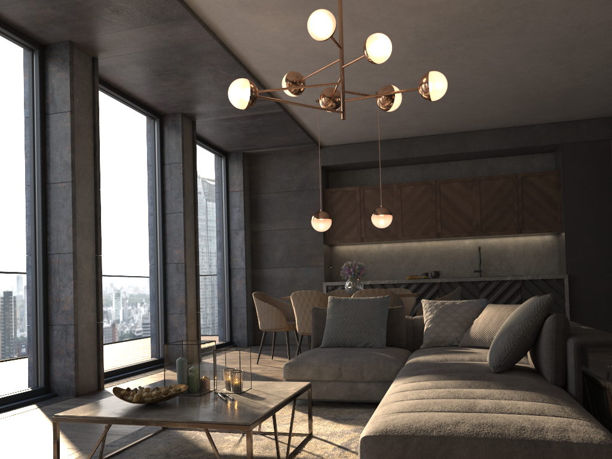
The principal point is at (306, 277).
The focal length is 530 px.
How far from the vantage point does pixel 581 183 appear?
282 inches

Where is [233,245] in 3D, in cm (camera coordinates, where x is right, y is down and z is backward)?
(-111, -50, -816)

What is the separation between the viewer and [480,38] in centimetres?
475

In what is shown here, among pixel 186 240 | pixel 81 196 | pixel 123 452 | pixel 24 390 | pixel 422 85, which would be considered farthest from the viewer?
pixel 186 240

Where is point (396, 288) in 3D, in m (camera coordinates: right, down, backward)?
(1.14, 0.14, -6.65)

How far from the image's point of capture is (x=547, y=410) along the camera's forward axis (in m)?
1.93

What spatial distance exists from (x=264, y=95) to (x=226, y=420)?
4.53m

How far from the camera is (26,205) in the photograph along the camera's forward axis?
434 cm

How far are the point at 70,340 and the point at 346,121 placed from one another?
14.5ft

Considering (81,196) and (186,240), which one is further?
(186,240)

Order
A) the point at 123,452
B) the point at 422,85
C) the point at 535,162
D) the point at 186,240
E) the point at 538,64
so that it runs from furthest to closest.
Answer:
the point at 535,162 → the point at 186,240 → the point at 538,64 → the point at 422,85 → the point at 123,452

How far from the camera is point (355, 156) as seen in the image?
801 centimetres

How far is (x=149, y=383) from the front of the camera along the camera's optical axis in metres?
4.98

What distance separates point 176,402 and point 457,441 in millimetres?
1349

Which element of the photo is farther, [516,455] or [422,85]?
[422,85]

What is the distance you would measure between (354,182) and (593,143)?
11.1ft

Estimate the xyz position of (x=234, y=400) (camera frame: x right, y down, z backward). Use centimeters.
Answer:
(-34, 58, -253)

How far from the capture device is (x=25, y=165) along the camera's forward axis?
4.34m

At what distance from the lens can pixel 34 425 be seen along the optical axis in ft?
11.3

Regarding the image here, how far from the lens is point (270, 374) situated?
17.5 ft

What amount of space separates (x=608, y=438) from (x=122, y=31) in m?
4.44

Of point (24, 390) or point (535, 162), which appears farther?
point (535, 162)

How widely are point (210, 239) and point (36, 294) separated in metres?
3.42
